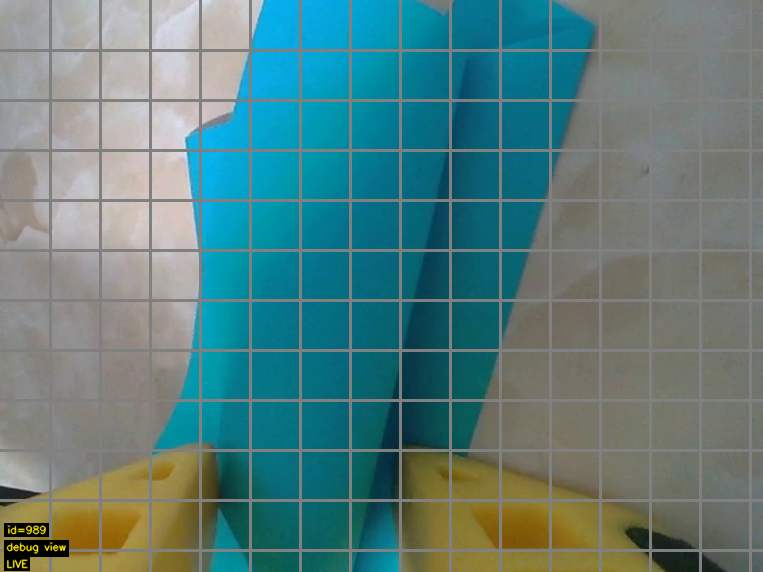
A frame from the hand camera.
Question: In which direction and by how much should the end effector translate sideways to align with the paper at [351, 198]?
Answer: right: 0.5 centimetres

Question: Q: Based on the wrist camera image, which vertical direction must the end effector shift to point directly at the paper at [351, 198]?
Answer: up

